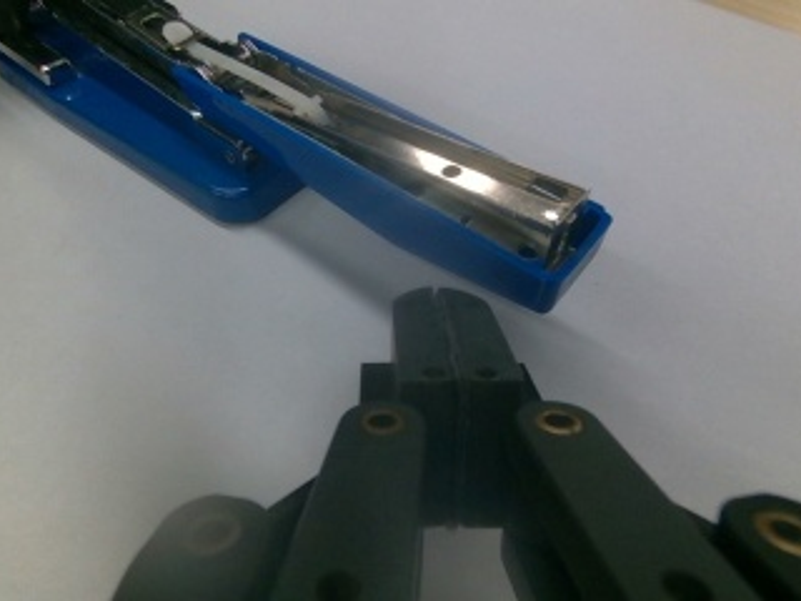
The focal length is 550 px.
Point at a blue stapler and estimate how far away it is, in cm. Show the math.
Position in the image: (221, 113)
Edges: (217, 219), (292, 55)
Size in the image = sqrt((292 - 217)^2 + (219 - 55)^2) = 180 px
True size: about 4.8 cm
Distance from the camera = focal length * true size / size in the image = 550 * 4.8 / 180 = 14.7 cm
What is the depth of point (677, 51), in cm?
20.7
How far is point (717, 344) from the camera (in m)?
0.13
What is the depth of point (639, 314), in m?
0.14
